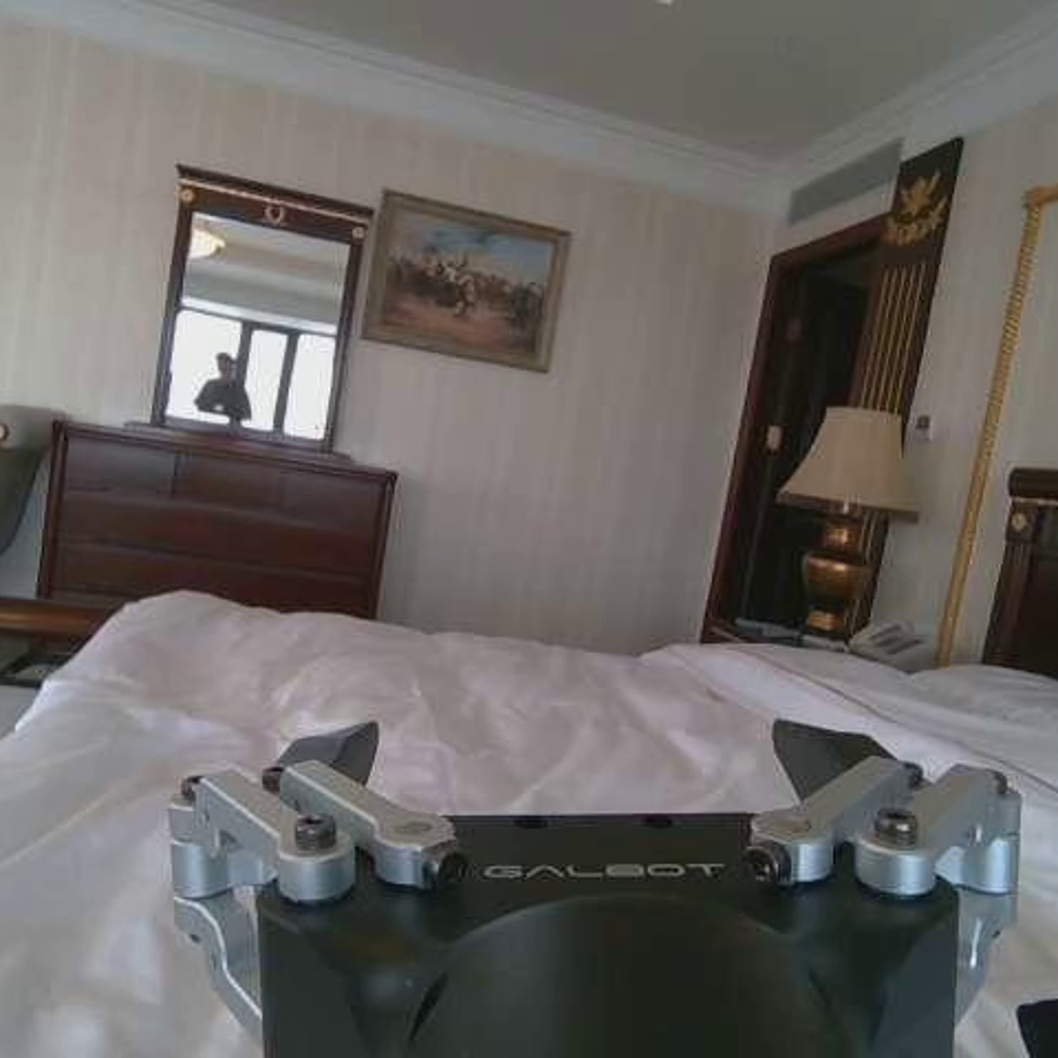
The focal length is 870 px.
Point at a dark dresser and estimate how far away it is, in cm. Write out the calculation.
Location: (254, 523)
Edges: (48, 508), (383, 541)
Apparent size = √((383 − 48)² + (541 − 508)²) = 337 px
Actual size ≈ 112.1 cm
Distance = focal length × actual size ÷ apparent size = 870 × 112.1 ÷ 337 = 289.4 cm
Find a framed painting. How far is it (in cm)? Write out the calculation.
Location: (466, 281)
Edges: (373, 264), (559, 299)
Apparent size = √((559 − 373)² + (299 − 264)²) = 189 px
Actual size ≈ 78.5 cm
Distance = focal length × actual size ÷ apparent size = 870 × 78.5 ÷ 189 = 361.3 cm
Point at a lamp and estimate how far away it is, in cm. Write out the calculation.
Location: (851, 474)
Edges: (805, 579), (896, 418)
Apparent size = √((896 − 805)² + (579 − 418)²) = 185 px
Actual size ≈ 56.4 cm
Distance = focal length × actual size ÷ apparent size = 870 × 56.4 ÷ 185 = 265.2 cm
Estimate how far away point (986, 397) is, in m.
2.537
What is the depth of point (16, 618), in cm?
158.2
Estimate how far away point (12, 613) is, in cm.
157.0
